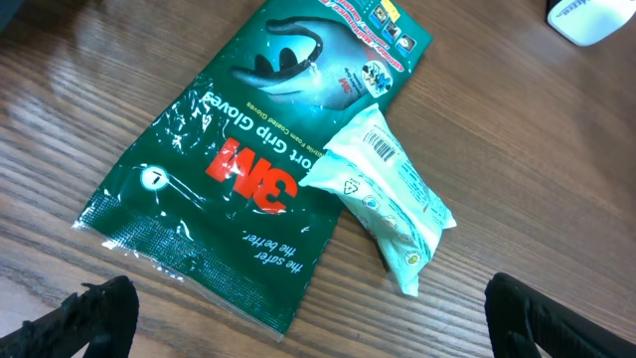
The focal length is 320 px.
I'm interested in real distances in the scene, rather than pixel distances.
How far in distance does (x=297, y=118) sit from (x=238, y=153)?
50mm

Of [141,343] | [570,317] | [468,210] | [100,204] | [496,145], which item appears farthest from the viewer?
[496,145]

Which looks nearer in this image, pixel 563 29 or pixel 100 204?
pixel 100 204

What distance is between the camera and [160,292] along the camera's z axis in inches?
7.52

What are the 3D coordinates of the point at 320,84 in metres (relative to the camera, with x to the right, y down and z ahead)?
(0.001, -0.073, 0.246)

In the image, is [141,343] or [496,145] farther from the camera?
[496,145]

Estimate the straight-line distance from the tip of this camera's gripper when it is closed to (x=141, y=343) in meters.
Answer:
0.050

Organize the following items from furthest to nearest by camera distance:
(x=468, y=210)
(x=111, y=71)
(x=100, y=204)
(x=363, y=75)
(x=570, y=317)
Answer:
1. (x=468, y=210)
2. (x=363, y=75)
3. (x=111, y=71)
4. (x=100, y=204)
5. (x=570, y=317)

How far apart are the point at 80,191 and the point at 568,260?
439 mm

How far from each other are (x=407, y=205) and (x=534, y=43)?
0.344 meters

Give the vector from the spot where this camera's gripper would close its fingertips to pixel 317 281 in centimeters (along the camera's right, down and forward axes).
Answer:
(0.0, 3.9, 13.4)

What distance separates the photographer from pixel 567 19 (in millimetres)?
418

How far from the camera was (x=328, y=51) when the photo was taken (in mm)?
255

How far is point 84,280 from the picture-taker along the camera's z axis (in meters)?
0.179

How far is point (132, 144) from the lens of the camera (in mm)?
201

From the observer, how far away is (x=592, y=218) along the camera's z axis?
37.1 cm

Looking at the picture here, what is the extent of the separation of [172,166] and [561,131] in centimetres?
43.2

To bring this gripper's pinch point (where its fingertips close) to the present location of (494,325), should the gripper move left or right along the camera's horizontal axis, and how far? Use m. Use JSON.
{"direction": "right", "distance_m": 0.049}

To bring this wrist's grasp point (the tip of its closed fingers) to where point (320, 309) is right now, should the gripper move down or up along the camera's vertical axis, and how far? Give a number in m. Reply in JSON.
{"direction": "down", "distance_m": 0.057}

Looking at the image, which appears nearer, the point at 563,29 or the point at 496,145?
the point at 496,145

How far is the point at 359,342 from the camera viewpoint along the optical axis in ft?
0.757

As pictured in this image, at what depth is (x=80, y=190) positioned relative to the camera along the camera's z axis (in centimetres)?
18.8

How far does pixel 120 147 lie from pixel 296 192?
0.377ft

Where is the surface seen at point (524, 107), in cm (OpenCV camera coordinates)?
(23.7, -8.3, 36.9)

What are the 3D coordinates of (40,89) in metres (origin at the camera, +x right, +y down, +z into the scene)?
(-0.167, -0.054, 0.192)

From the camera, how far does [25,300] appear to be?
0.550ft

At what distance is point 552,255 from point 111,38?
0.433 m
